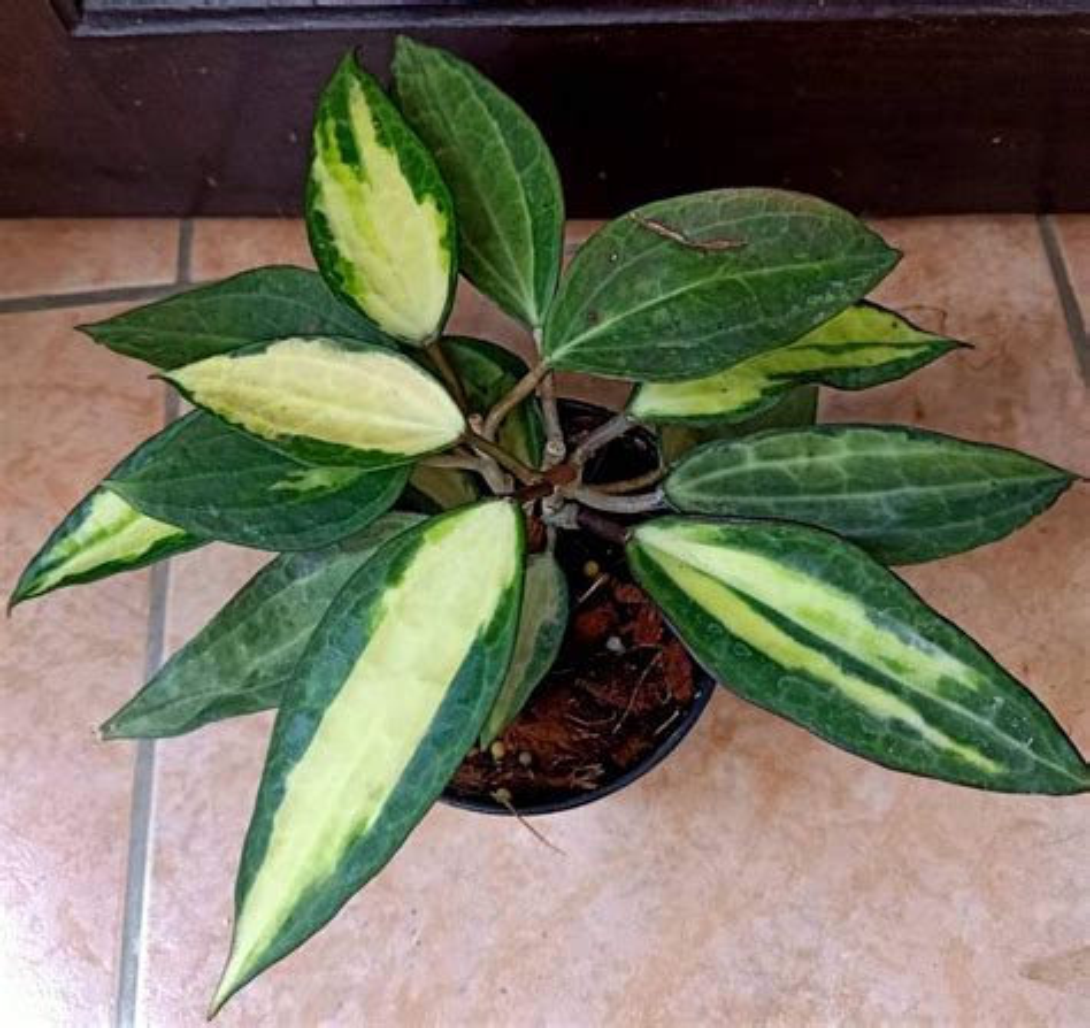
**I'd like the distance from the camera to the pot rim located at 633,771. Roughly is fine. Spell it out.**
sixty-six centimetres

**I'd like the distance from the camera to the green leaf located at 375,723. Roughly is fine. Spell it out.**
fifty-four centimetres

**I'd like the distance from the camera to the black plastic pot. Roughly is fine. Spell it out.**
sixty-seven centimetres

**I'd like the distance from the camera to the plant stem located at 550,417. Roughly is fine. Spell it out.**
sixty centimetres

